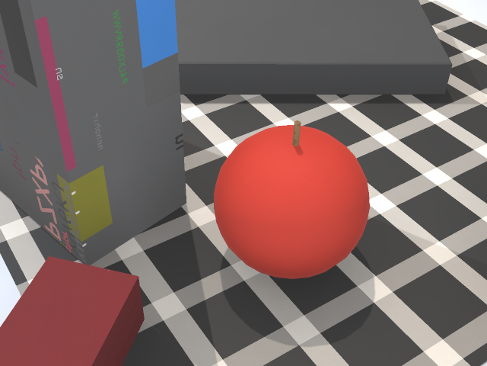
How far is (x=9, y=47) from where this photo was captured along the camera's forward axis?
224 mm

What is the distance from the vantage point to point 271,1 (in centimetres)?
42.9

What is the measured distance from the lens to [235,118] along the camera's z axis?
362 millimetres

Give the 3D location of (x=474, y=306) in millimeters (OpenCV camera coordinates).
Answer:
(95, 51, 262)

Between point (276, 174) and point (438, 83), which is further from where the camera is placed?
point (438, 83)

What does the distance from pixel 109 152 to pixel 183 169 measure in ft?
0.158

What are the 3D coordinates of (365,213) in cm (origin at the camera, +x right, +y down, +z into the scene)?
(4.8, 1.2, 25.2)

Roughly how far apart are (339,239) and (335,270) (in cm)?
3.8

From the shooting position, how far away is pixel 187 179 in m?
0.321

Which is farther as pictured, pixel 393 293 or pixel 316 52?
pixel 316 52

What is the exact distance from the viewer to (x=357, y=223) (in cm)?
24.6

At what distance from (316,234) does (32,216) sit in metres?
0.137

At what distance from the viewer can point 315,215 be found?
0.235 meters

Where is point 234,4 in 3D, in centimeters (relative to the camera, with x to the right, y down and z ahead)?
(-0.6, -11.8, 42.5)

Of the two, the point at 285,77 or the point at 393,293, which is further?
the point at 285,77

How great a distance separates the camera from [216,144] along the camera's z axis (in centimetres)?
34.3

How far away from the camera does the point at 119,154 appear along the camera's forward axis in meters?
0.257

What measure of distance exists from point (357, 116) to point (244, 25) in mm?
95

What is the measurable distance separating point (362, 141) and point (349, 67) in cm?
5.0

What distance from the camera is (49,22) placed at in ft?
0.672

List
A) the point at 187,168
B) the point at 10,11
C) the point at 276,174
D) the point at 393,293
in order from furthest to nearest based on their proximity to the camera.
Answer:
the point at 187,168, the point at 393,293, the point at 276,174, the point at 10,11

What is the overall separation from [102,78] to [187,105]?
141 mm

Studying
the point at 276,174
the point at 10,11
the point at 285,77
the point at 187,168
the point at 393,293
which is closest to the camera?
the point at 10,11
